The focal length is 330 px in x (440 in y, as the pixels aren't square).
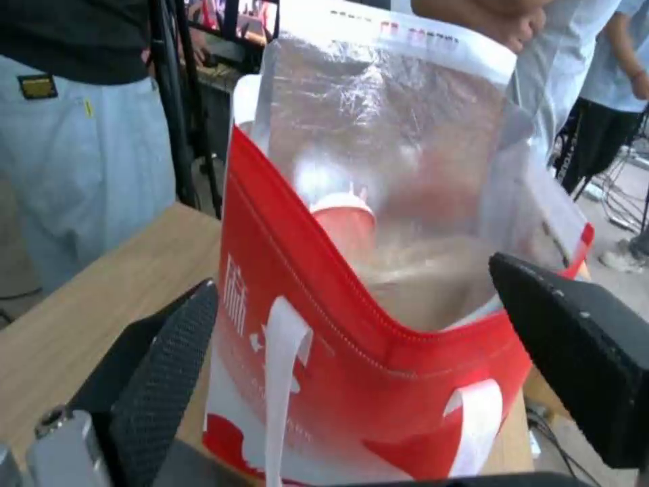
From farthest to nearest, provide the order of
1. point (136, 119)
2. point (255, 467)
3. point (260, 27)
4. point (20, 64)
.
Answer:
point (260, 27), point (136, 119), point (20, 64), point (255, 467)

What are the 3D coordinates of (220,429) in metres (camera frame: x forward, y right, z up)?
(0.305, -0.095, -0.124)

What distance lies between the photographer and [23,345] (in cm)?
39.4

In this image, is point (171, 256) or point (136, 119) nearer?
point (171, 256)

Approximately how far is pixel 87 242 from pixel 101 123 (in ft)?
0.624

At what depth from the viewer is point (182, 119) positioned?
2.793 feet

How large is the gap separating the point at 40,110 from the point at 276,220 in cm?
60.3

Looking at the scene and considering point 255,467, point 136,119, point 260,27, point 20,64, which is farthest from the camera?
point 260,27

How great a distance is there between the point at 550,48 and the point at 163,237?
70.0cm

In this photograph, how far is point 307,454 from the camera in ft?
0.670

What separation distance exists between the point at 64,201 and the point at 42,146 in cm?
8.3

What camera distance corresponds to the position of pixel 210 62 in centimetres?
130.3

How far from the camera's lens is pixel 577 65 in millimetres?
576

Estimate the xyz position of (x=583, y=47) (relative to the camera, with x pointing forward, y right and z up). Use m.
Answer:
(0.563, 0.446, 0.261)

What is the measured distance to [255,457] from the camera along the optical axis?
29.6 cm

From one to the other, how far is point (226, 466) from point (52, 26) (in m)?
0.561

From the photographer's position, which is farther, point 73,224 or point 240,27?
point 240,27

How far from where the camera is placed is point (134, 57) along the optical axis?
62.9cm

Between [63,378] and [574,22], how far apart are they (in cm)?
82.2

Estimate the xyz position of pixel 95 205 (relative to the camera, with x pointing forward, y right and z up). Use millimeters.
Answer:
(633, -437, 63)

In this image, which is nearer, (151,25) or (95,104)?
(95,104)

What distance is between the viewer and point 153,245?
0.533m

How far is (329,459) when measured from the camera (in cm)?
19.7
